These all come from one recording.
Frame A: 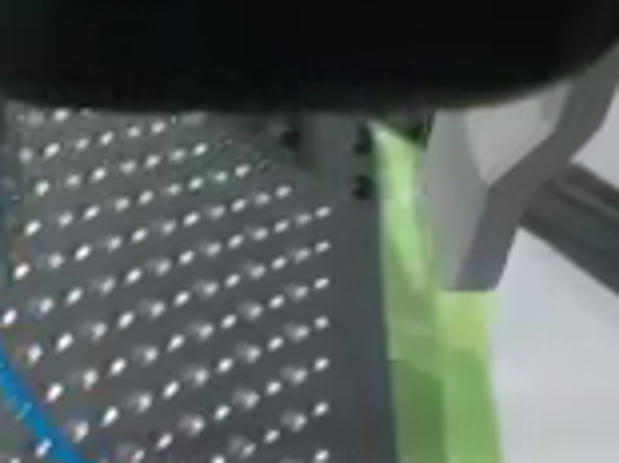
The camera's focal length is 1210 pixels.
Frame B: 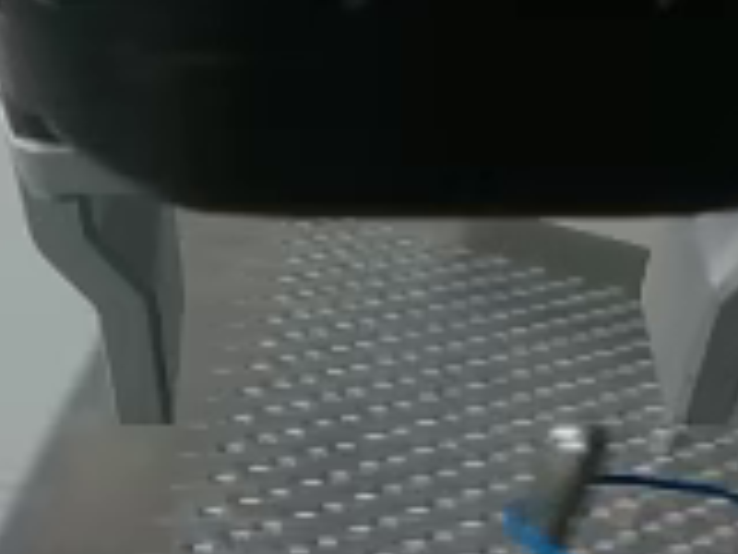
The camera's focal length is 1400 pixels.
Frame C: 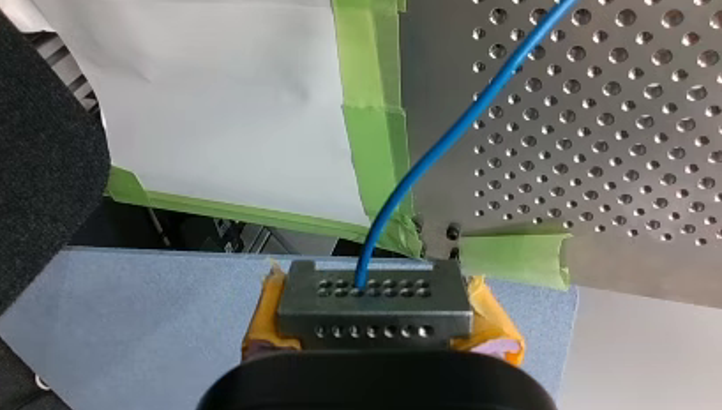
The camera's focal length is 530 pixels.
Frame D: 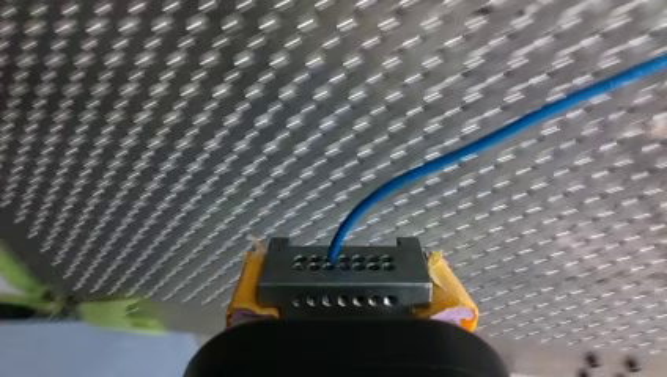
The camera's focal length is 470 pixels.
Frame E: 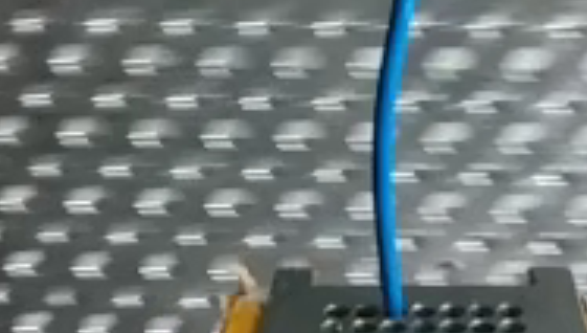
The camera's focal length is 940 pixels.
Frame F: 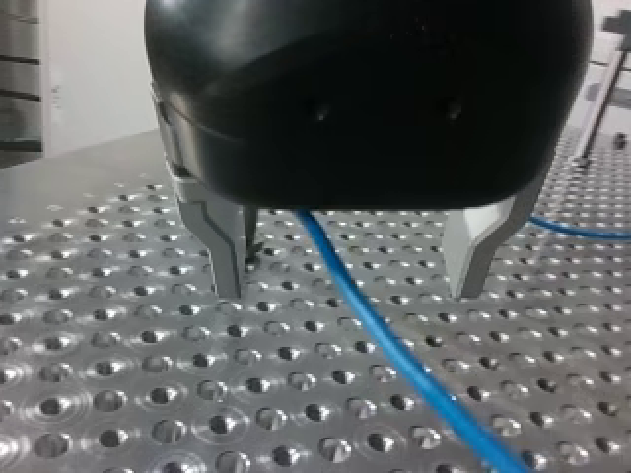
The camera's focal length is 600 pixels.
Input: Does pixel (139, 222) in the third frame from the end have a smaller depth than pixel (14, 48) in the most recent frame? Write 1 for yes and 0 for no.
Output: 1
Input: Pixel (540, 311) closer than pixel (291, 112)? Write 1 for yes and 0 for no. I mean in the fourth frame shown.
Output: 0
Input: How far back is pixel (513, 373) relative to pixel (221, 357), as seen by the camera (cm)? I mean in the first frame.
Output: approximately 9.6 cm
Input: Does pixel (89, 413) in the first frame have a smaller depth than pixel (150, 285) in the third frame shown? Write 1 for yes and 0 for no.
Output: 1
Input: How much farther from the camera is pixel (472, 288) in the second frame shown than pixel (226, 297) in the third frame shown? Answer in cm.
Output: 16.2 cm
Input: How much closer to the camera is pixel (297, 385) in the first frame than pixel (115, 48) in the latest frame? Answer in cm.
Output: 96.8 cm
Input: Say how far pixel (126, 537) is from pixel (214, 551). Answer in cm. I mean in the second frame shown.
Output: approximately 2.9 cm
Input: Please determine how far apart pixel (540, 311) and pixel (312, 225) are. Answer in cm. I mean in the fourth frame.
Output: approximately 18.5 cm
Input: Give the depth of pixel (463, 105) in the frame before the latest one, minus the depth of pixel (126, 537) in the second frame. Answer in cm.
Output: -20.3 cm
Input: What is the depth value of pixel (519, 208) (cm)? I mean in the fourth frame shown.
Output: approximately 29.1 cm
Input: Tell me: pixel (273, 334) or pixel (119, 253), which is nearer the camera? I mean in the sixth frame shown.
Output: pixel (273, 334)
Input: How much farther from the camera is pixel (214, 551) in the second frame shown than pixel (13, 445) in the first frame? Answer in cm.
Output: 10.5 cm
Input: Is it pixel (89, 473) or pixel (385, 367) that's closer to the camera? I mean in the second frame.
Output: pixel (89, 473)
